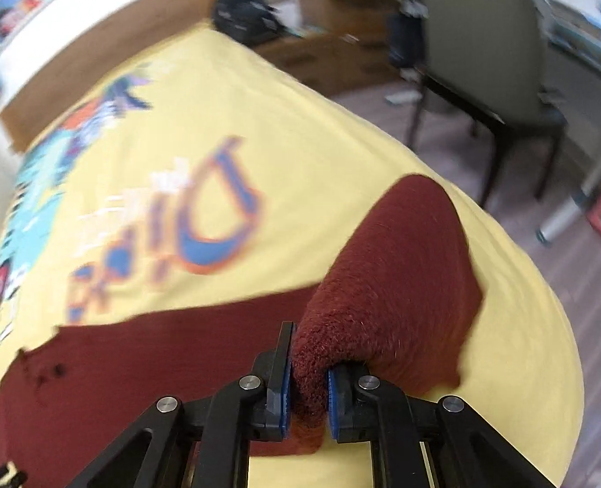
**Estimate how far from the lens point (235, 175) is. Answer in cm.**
38.5 centimetres

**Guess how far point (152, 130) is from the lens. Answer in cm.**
58.8 centimetres

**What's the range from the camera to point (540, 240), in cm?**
74.7 centimetres

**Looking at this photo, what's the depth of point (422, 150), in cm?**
110.4 centimetres

